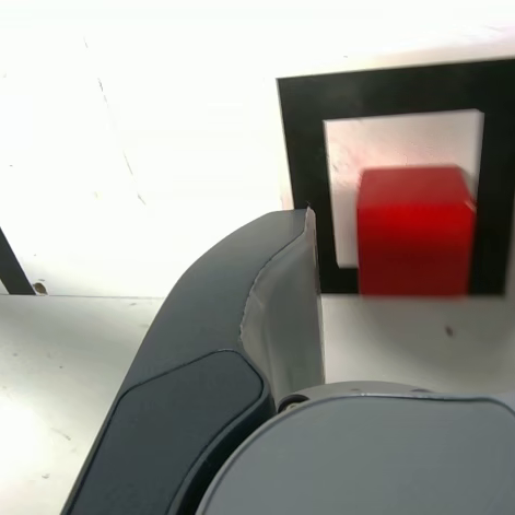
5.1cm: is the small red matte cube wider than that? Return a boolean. false
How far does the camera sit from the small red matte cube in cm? 14.8
